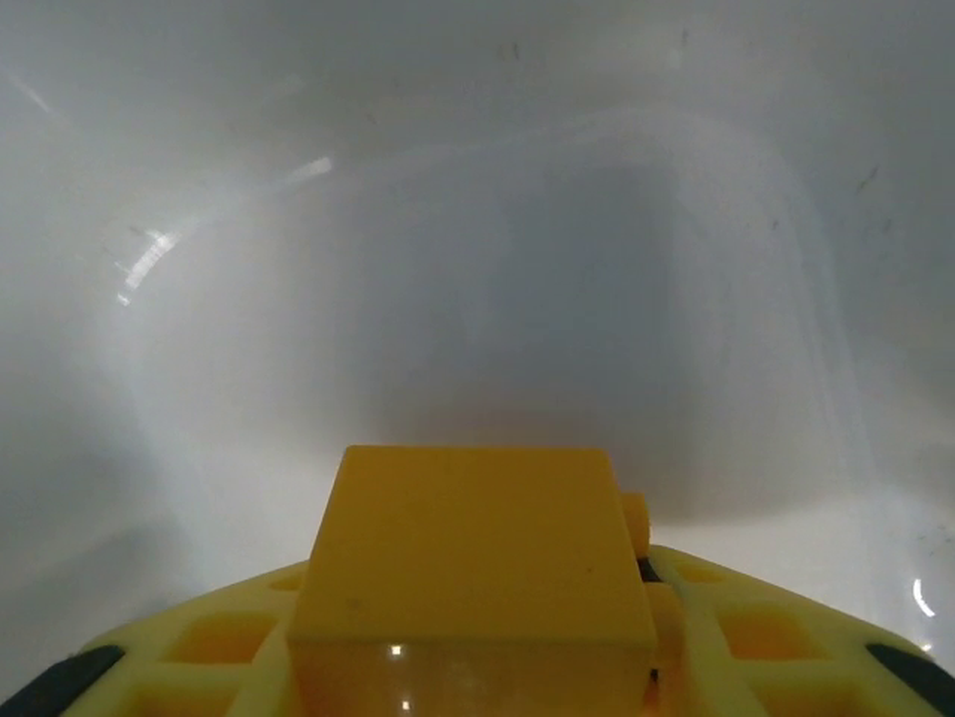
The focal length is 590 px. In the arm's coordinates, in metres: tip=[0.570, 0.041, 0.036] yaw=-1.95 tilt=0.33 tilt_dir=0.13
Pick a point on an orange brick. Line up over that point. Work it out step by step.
Orange brick: at (470, 545)
Where the gripper would land: (488, 581)
Offset right in the image ≈ 0.001 m
Offset up in the image ≈ 0.016 m
Image right, in the arm's axes = (cos(yaw), sin(yaw)) = (cos(-1.95), sin(-1.95)) = (-0.370, -0.929)
Image up, in the arm's axes = (-sin(yaw), cos(yaw)) = (0.929, -0.370)
Move = offset right × image right + offset up × image up = 0.001 × (-0.370, -0.929) + 0.016 × (0.929, -0.370) = (0.014, -0.007) m
Target = tip + move = (0.570, 0.041) + (0.014, -0.007) = (0.584, 0.034) m
Length of the move = √(0.014² + (-0.007)²) = 0.016 m
Lined up to begin with (within 0.02 m)? 0.016 < 0.02, so yes
